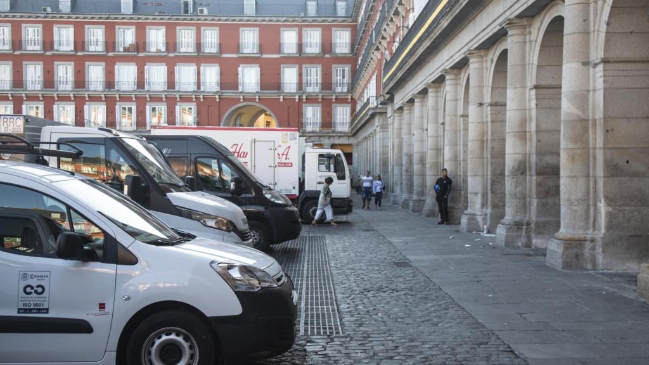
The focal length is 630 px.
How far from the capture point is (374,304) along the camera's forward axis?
8.29 metres

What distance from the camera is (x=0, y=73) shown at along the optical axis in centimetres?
6269

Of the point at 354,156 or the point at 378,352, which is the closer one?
the point at 378,352

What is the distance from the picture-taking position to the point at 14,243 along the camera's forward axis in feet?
15.8

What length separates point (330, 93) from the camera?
218ft

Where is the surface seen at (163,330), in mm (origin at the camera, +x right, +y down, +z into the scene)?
(-1211, 1116, 4777)

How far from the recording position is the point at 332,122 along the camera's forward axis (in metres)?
67.0

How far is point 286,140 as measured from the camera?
20.5 meters

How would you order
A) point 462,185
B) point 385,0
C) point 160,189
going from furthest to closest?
point 385,0 > point 462,185 > point 160,189

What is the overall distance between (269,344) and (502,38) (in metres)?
13.1

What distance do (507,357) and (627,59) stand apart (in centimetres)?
692

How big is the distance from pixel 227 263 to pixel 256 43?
2448 inches

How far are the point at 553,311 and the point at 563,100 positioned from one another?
16.2ft

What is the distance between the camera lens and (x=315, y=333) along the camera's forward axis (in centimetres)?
681

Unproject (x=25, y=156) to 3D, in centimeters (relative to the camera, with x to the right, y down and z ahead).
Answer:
(-505, -43, 1070)

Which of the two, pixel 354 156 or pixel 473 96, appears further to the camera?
pixel 354 156

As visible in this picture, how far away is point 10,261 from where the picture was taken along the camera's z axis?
4.71 meters

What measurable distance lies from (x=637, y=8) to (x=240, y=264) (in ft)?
28.3

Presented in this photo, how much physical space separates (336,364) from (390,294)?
132 inches

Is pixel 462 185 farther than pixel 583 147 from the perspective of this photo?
Yes

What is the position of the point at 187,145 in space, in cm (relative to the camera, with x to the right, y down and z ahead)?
(-293, -80, 1361)

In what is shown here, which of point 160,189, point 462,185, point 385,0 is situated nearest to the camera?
point 160,189

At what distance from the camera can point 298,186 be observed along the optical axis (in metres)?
21.7
